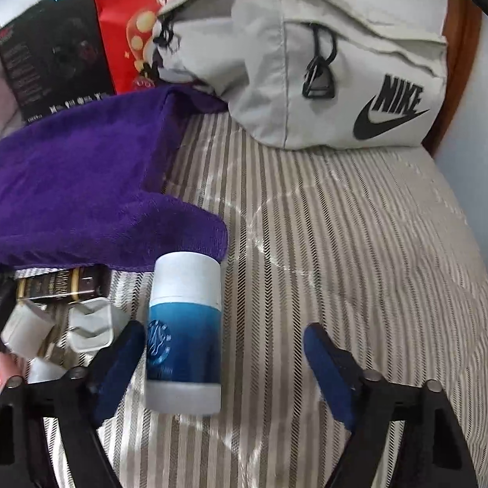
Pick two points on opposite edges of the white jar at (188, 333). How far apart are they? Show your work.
Real size ≈ 3.3 cm
Opposite edges: (147, 333), (220, 333)
Size in the image = 220 - 147 = 73 px
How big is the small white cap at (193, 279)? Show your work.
Real size ≈ 3.3 cm
Opposite edges: (153, 278), (220, 281)
Size in the image = √((220 - 153)² + (281 - 278)²) = 67 px
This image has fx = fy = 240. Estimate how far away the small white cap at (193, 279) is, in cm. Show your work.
Distance = focal length × real size / size in the image = 240 × 3.3 / 67 = 11.8 cm
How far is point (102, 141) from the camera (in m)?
0.220
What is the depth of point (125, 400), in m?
0.110
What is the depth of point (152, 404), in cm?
8.7
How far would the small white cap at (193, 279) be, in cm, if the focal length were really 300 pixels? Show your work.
Distance = focal length × real size / size in the image = 300 × 3.3 / 67 = 14.8 cm
